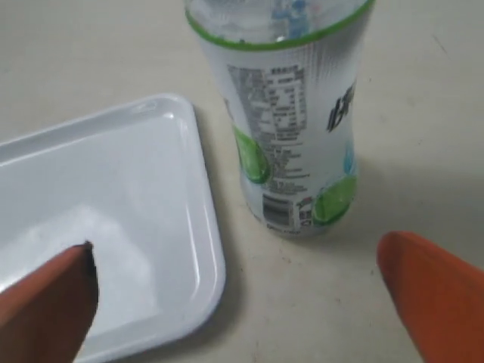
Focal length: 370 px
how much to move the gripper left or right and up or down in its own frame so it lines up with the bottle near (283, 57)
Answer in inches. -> Right 0.5 inches; up 2.5 inches.
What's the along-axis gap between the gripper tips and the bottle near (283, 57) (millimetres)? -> 28 millimetres.
